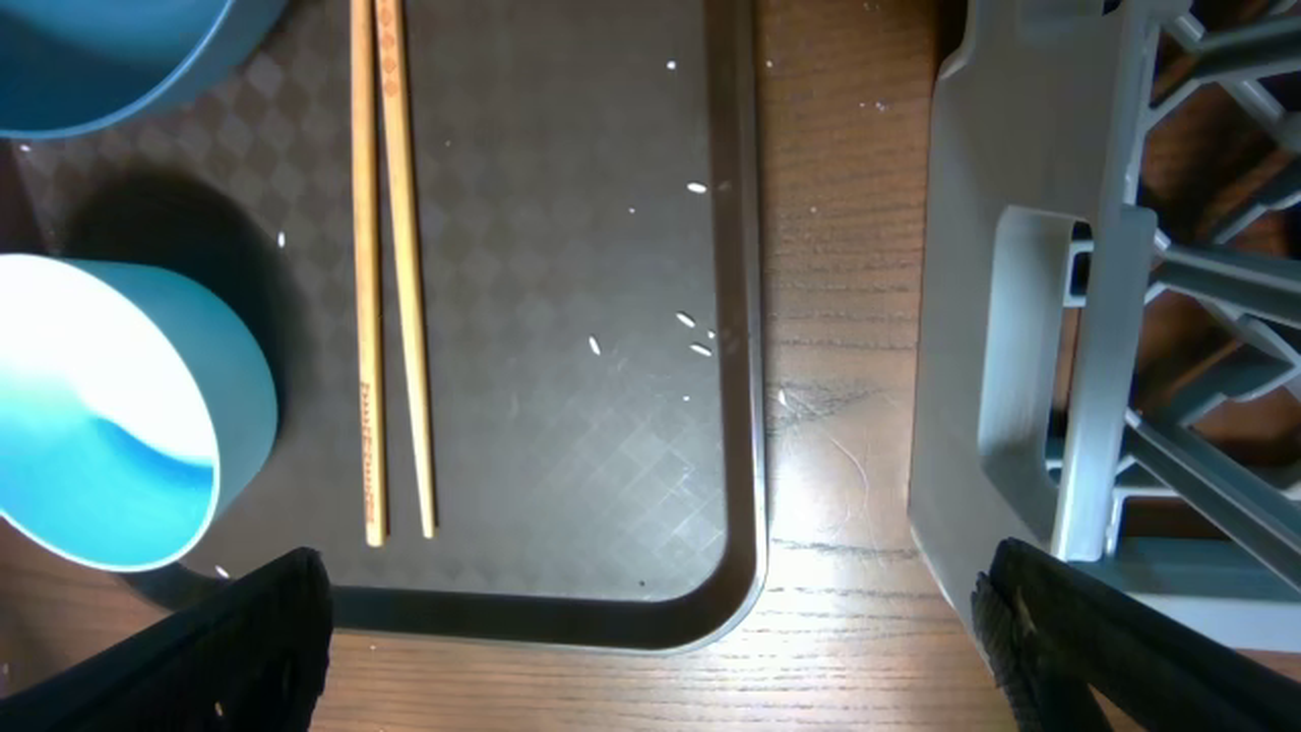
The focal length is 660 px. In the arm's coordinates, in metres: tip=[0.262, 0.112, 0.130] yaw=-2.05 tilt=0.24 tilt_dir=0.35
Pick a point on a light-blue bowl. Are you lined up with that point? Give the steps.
Light-blue bowl: at (106, 59)
Where the gripper would land: (719, 359)
Gap right in the image ≈ -0.217 m
Gap up in the image ≈ 0.100 m
Image right, in the arm's axes = (cos(yaw), sin(yaw)) = (cos(-2.05), sin(-2.05)) = (-0.461, -0.887)
Image up, in the arm's axes = (-sin(yaw), cos(yaw)) = (0.887, -0.461)
Move = gap right · image right + gap up · image up = -0.217 · (-0.461, -0.887) + 0.100 · (0.887, -0.461) = (0.189, 0.146) m
Goal = tip + move = (0.262, 0.112) + (0.189, 0.146) = (0.451, 0.258) m
Length of the move = √(0.189² + 0.146²) = 0.239 m
Lined up (within 0.02 m)? 0.239 ≥ 0.02, so no
